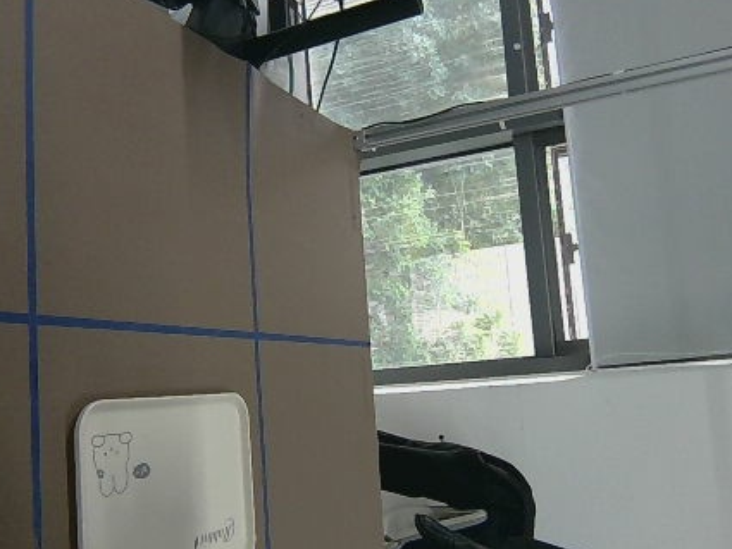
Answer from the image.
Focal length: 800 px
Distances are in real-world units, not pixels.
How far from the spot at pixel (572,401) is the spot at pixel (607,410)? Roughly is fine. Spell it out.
ten centimetres
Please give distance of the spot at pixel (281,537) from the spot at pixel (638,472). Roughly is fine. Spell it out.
one hundred thirty-four centimetres
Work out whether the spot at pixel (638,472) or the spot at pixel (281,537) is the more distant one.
the spot at pixel (638,472)
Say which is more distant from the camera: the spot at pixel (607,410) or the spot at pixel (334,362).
the spot at pixel (607,410)
